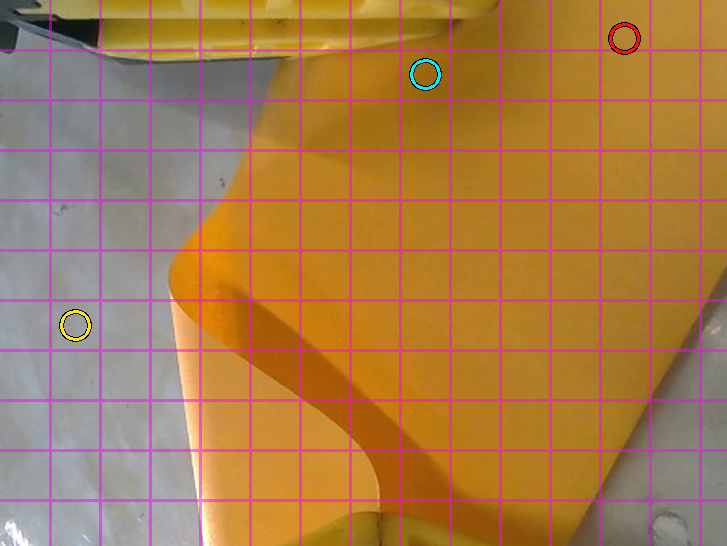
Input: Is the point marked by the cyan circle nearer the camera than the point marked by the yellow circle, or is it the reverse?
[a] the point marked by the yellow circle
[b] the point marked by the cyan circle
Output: b
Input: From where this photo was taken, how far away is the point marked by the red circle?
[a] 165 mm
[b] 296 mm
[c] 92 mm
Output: c
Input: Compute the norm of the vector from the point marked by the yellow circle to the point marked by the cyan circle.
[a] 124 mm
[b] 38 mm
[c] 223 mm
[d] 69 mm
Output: a
